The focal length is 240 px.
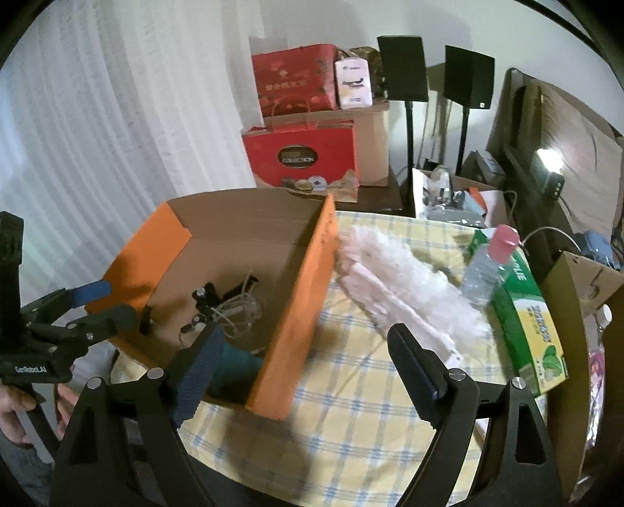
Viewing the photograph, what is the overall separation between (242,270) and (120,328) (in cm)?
22.9

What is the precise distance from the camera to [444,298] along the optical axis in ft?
0.65

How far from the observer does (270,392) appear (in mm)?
156

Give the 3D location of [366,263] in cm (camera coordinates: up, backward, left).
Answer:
(-0.4, -26.1, -6.7)

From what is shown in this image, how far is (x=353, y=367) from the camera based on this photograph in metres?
0.23

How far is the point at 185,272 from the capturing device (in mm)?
364

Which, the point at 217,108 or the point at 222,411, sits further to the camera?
the point at 217,108

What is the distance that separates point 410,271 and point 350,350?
0.10m

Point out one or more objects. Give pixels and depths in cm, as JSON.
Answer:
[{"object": "cardboard box", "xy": [296, 323], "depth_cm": 19.5}, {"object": "white duster", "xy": [394, 280], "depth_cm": 22.9}, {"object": "bench", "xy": [351, 421], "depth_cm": 18.9}]

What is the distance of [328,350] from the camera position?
0.25m

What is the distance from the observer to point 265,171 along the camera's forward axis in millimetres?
690

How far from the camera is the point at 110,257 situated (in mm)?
406

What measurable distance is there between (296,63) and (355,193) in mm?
423

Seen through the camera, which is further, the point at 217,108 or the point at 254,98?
the point at 254,98

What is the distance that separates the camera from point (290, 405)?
0.675 ft

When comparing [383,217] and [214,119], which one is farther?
[214,119]

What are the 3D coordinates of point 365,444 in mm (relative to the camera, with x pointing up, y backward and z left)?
(-172, -170, -56)

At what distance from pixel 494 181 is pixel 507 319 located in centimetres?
72.1
